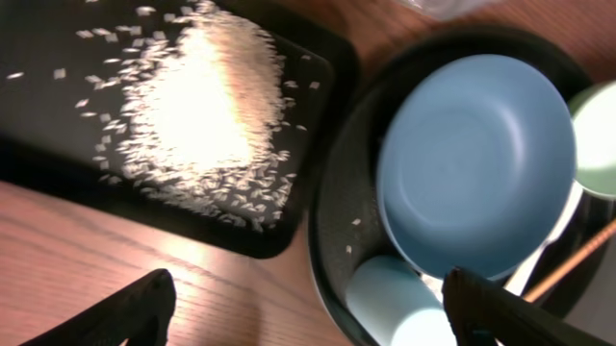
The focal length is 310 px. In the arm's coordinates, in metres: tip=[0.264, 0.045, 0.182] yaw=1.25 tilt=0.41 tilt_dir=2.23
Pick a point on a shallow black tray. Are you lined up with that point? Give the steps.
Shallow black tray: pixel (50, 138)
Where the gripper would land: (259, 185)
Offset right in the image: about -0.160 m
Offset up in the image: about 0.040 m
Image right, in the arm's axes = (cos(yaw), sin(yaw)) = (cos(1.25), sin(1.25)) = (0.315, 0.949)
Image up, in the arm's axes = (-sin(yaw), cos(yaw)) = (-0.949, 0.315)
Move = offset right * image right + offset up * image up = -0.160 * (0.315, 0.949) + 0.040 * (-0.949, 0.315) = (-0.088, -0.139) m
New position = tip + move = (0.264, 0.045) + (-0.088, -0.139) = (0.176, -0.094) m
Distance to move = sqrt((-0.088)^2 + (-0.139)^2) = 0.165 m
Lined up (within 0.02 m)? 0.165 >= 0.02, so no
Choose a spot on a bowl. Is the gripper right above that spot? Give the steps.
Bowl: pixel (593, 104)
Where the gripper would land: (259, 185)
Offset right in the image: about 0.320 m
Offset up in the image: about 0.079 m
Image right, in the arm's axes = (cos(yaw), sin(yaw)) = (cos(1.25), sin(1.25)) = (0.315, 0.949)
Image up, in the arm's axes = (-sin(yaw), cos(yaw)) = (-0.949, 0.315)
Move = offset right * image right + offset up * image up = 0.320 * (0.315, 0.949) + 0.079 * (-0.949, 0.315) = (0.026, 0.329) m
New position = tip + move = (0.264, 0.045) + (0.026, 0.329) = (0.290, 0.374) m
Distance to move = sqrt(0.026^2 + 0.329^2) = 0.330 m
Lined up (within 0.02 m)? 0.330 >= 0.02, so no
